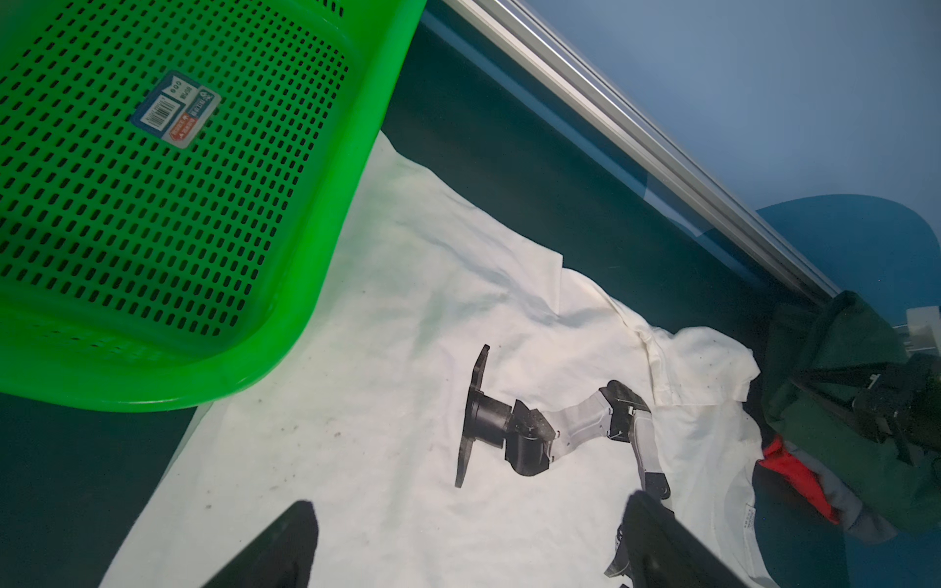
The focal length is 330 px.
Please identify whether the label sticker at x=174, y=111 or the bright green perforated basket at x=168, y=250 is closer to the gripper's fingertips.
The bright green perforated basket.
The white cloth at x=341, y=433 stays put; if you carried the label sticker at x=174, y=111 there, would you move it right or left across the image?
Right.
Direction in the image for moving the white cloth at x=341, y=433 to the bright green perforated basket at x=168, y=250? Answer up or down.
Up.
